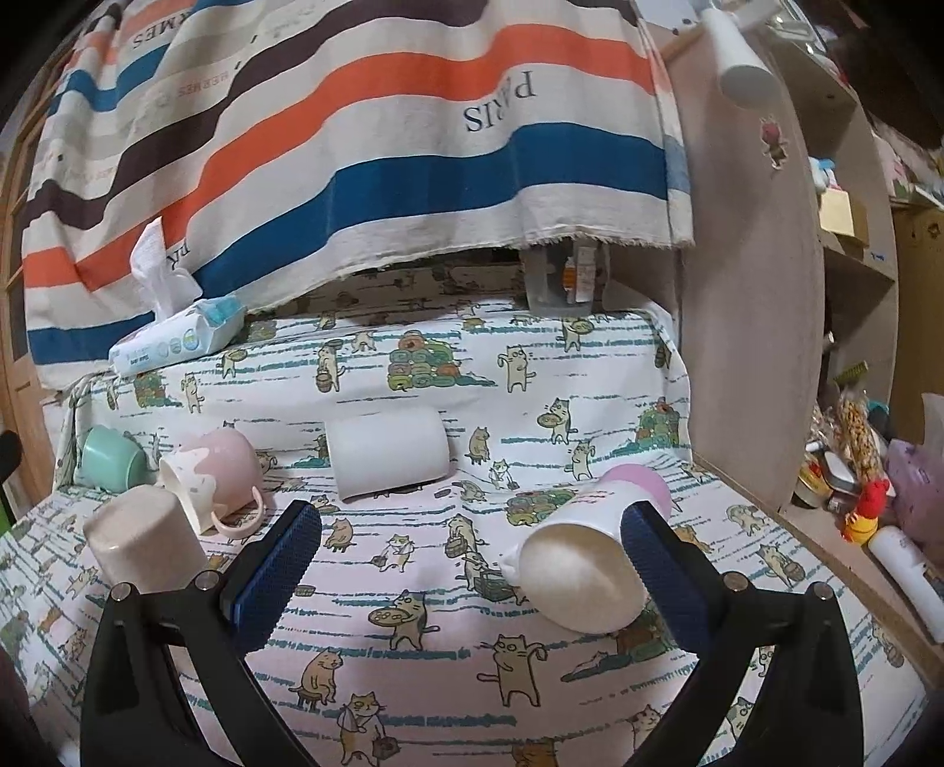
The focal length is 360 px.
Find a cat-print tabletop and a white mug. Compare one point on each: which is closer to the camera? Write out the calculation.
Cat-print tabletop: at (412, 678), depth ≈ 14.9 cm
White mug: at (387, 451), depth ≈ 31.7 cm
Compare the depths: 14.9 < 31.7
Answer: cat-print tabletop
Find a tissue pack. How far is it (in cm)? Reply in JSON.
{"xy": [176, 339], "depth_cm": 33.1}
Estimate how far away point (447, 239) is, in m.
0.36
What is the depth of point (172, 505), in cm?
13.9
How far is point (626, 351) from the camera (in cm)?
38.7
